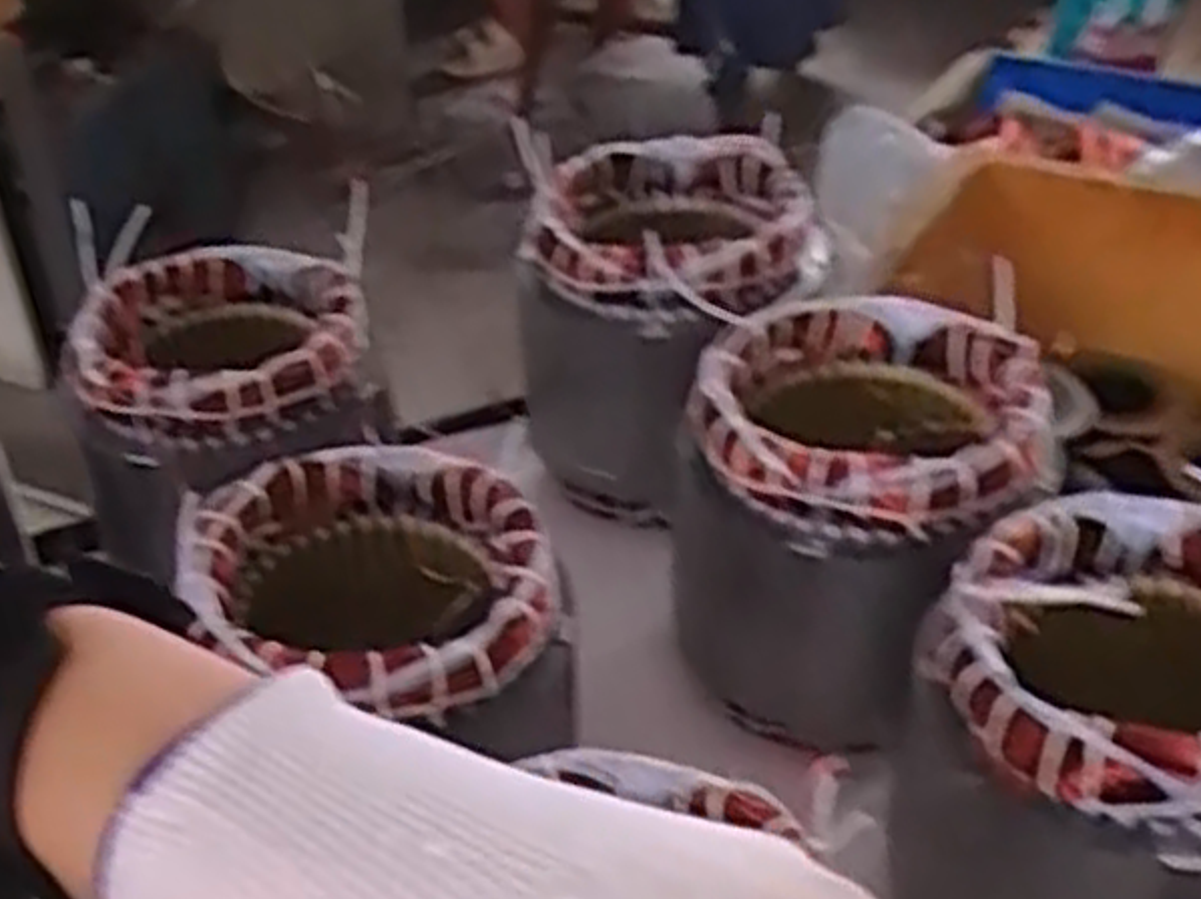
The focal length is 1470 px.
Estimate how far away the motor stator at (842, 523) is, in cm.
64.9
